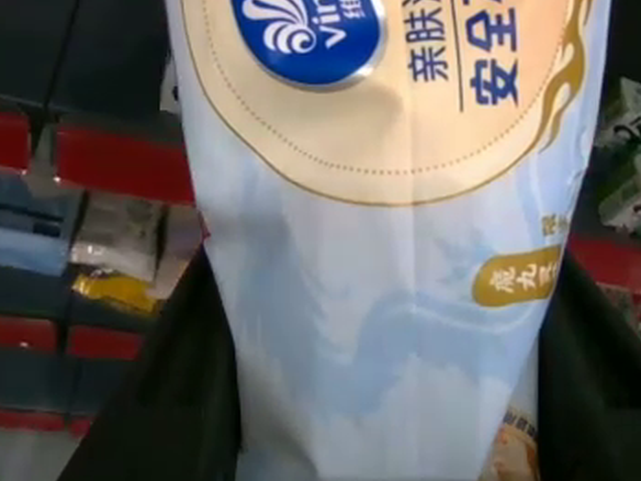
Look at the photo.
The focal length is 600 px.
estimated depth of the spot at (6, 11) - 0.386 m.
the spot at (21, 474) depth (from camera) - 1.057 m.
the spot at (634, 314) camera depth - 0.983 m.
